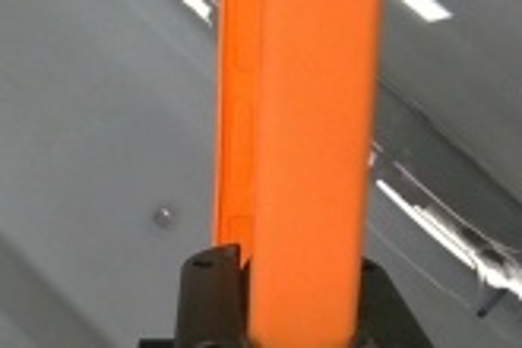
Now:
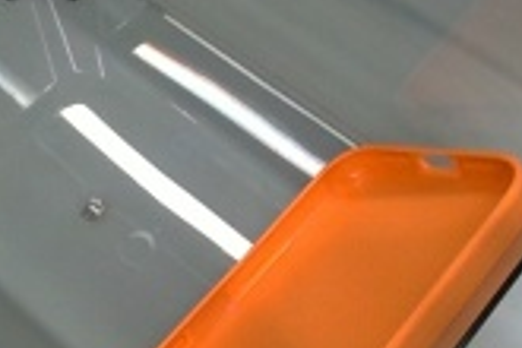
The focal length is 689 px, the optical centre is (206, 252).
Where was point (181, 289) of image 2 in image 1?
hidden
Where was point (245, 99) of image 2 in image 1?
hidden
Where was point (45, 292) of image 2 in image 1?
[114, 308]
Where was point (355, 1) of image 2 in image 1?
out of view
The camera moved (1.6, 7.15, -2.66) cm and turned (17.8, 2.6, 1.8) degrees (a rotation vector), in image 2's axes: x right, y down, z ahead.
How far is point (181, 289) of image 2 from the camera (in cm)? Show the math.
Same point in image 1: hidden, so can't triangulate
Depth by eye ≈ 22.7 cm
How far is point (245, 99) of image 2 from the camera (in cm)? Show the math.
Same point in image 1: hidden, so can't triangulate
Depth by eye ≈ 25.4 cm
